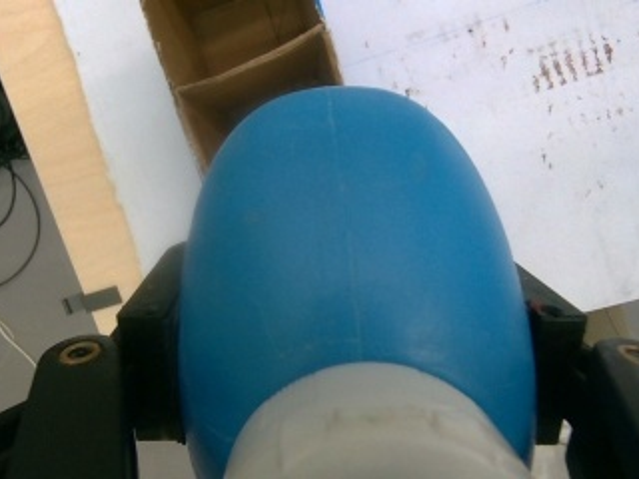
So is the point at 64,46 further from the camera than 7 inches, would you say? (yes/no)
yes

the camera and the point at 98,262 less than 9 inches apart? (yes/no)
no

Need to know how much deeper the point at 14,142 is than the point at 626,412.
39.3 inches

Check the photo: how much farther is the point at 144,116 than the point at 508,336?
13.7 inches

